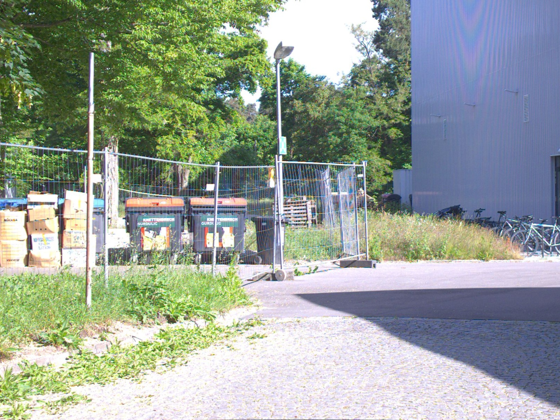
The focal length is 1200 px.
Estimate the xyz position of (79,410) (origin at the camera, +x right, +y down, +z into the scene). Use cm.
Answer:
(-142, 141, 851)

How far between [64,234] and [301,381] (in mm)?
15916

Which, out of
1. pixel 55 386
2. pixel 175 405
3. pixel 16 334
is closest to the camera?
pixel 175 405

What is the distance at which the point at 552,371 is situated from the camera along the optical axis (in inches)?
403

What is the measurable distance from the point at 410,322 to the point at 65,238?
41.0ft

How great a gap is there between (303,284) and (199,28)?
18.9 feet

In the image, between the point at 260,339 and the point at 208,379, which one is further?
the point at 260,339

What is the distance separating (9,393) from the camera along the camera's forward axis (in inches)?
363

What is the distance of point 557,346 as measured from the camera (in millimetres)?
11789

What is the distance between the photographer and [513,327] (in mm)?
13334

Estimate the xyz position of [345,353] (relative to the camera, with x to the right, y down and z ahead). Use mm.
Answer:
(624, 1349, 11346)

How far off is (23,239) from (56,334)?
13.7 metres

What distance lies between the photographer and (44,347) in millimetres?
11240

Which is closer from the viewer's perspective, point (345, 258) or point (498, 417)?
point (498, 417)

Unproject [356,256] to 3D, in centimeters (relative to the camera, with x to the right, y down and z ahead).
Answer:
(171, 104, 2684)

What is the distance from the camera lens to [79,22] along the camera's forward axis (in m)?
25.8

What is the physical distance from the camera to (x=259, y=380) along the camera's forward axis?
958cm

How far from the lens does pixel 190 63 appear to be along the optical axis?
26058mm

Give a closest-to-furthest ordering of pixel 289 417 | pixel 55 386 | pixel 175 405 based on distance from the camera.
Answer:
pixel 289 417, pixel 175 405, pixel 55 386

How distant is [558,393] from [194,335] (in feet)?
15.3

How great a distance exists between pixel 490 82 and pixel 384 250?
1372 inches

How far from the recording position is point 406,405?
28.0 ft

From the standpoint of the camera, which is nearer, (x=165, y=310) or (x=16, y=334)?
(x=16, y=334)
